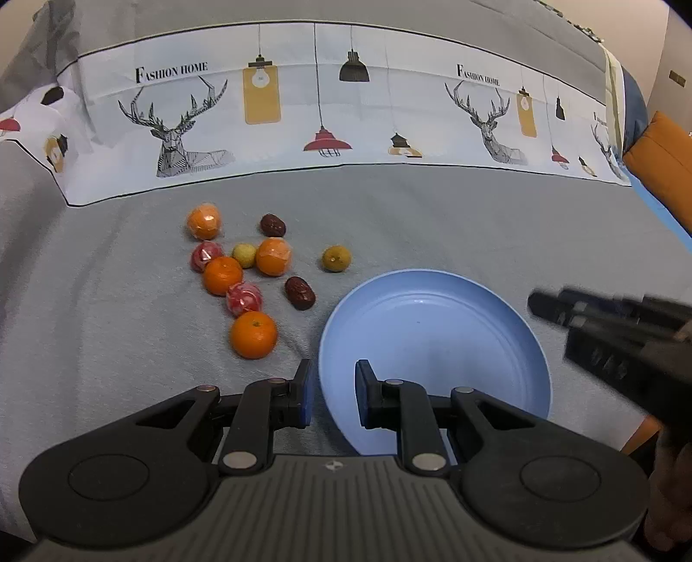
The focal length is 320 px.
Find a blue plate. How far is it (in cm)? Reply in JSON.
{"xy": [431, 328], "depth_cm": 28.4}
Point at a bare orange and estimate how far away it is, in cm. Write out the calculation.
Pixel: (253, 334)
Endpoints: (236, 352), (271, 317)
Size in the image = √((271 − 236)² + (352 − 317)²) = 49 px
Actual size ≈ 3.9 cm
Distance = focal length × actual size / size in the image = 320 × 3.9 / 49 = 25.5 cm
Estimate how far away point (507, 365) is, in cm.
26.2
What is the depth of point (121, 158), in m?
0.419
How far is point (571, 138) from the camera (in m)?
0.666
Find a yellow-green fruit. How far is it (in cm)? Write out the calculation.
Pixel: (337, 256)
Endpoints: (322, 258), (351, 258)
Size in the image = 351 − 322 = 29 px
Actual size ≈ 2.9 cm
Distance = focal length × actual size / size in the image = 320 × 2.9 / 29 = 32.0 cm
